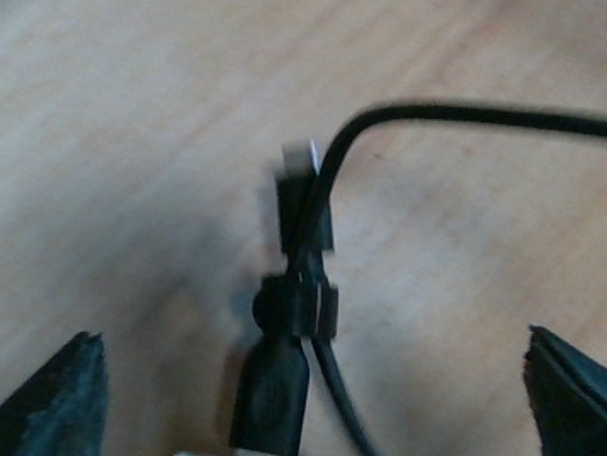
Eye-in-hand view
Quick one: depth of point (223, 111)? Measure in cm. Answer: 21.5 cm
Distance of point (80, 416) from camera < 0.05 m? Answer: Nope
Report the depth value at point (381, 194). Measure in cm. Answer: 20.8 cm
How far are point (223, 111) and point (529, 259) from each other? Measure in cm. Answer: 10.2 cm
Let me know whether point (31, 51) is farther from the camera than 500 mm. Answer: Nope
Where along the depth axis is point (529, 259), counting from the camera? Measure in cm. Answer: 20.4 cm
